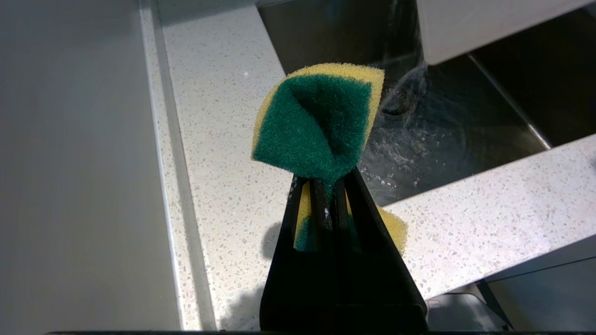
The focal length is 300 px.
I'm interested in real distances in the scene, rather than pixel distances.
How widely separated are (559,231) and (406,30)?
532 mm

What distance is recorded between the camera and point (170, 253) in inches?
10.35

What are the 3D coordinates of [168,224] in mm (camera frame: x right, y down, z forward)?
(-117, 48, 274)

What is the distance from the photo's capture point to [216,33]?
1.453 ft

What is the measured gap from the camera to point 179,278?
0.842 feet

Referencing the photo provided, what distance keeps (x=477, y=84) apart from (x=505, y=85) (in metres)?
0.055

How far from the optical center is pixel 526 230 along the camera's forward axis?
30.5cm

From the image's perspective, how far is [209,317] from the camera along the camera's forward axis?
270 millimetres

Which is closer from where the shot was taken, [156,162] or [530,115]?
[156,162]

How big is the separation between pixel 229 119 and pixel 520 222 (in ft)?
1.117

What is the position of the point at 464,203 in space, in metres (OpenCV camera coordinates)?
(0.177, 0.034, 0.320)

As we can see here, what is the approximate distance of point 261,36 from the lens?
440 mm

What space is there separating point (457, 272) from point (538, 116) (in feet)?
1.702

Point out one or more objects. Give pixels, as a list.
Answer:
- folded green-and-yellow sponge [316, 119]

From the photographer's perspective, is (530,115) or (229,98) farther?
(530,115)

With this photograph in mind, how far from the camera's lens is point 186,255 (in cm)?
26.9

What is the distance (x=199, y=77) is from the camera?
404 mm

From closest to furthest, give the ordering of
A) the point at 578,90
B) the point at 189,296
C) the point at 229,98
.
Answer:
1. the point at 189,296
2. the point at 229,98
3. the point at 578,90
